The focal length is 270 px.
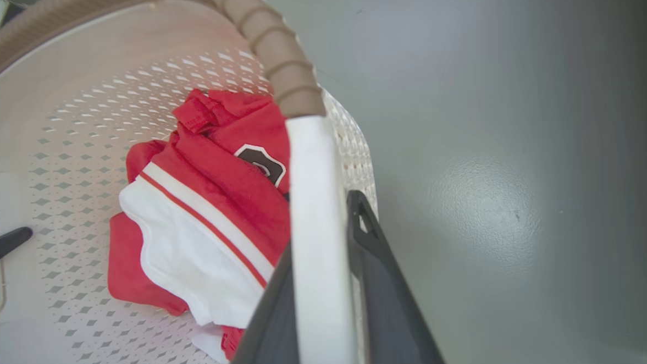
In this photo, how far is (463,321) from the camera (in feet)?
0.998

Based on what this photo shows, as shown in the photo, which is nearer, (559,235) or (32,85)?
(32,85)

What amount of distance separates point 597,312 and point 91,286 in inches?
18.67

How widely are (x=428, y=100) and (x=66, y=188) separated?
1.237ft

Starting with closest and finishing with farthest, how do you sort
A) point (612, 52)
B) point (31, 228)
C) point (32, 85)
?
point (32, 85), point (31, 228), point (612, 52)

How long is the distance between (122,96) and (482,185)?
0.361 metres

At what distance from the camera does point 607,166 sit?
254 mm

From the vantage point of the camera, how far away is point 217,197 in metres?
0.177

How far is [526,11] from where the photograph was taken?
0.284 metres

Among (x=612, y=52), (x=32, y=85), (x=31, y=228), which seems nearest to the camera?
(x=32, y=85)

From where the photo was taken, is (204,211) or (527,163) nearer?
(204,211)

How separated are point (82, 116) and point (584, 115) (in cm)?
46.6

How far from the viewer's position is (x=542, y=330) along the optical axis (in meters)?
0.274

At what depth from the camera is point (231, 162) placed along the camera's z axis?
186 mm

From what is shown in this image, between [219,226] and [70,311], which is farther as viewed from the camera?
[70,311]

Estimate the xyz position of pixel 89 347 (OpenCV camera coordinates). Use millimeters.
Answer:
(-190, 135, 211)

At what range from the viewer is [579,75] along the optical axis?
264 mm

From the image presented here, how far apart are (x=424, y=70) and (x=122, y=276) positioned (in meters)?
0.380

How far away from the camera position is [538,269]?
10.97 inches

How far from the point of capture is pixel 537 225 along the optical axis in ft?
0.920

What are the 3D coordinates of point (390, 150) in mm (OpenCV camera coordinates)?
(84, -40, 337)

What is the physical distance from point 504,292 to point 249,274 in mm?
282

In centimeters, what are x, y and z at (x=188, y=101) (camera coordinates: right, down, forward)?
(-10.0, -5.9, 19.7)
